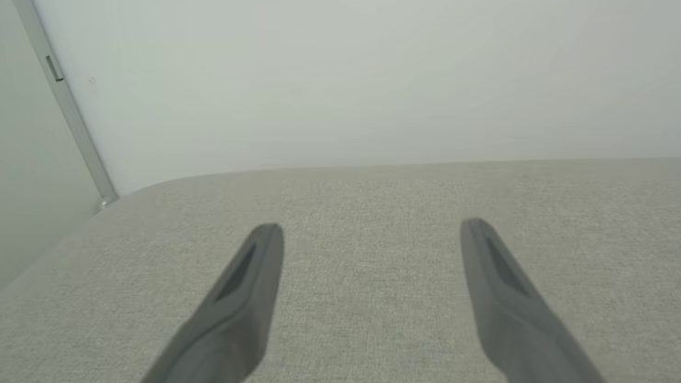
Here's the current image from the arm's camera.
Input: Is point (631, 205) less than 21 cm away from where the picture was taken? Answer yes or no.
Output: No.
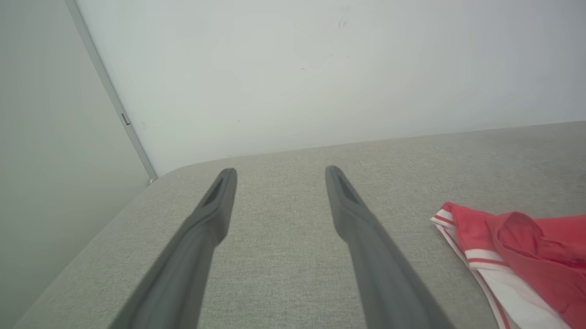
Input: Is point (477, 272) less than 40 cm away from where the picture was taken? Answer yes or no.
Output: Yes.
